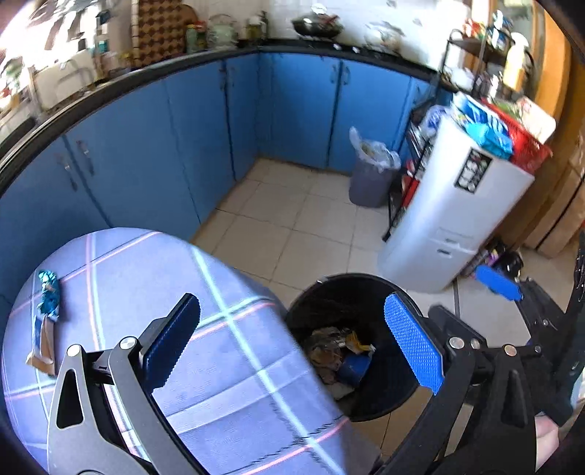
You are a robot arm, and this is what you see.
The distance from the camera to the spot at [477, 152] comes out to 40.6 centimetres.
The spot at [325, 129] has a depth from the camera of 120.2 centimetres.
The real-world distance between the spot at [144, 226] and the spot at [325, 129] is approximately 106.7 centimetres.
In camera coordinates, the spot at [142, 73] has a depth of 41.1 centimetres.
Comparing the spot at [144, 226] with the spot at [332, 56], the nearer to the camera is the spot at [144, 226].
